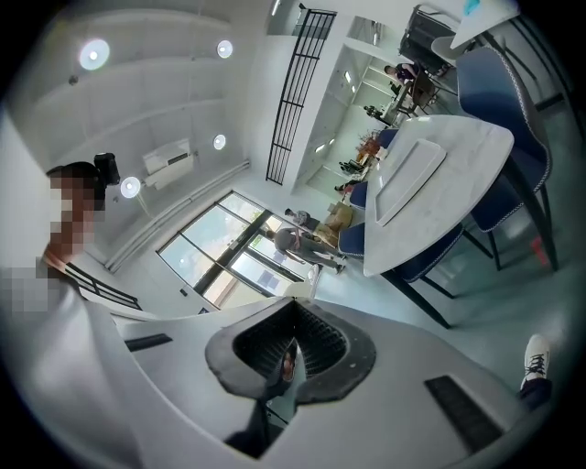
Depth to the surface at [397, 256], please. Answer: ~0.35 metres
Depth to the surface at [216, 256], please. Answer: ~3.48 metres
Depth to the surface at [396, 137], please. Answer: ~0.84 metres
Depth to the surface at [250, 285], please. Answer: ~3.33 metres
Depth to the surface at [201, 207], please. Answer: ~3.91 metres
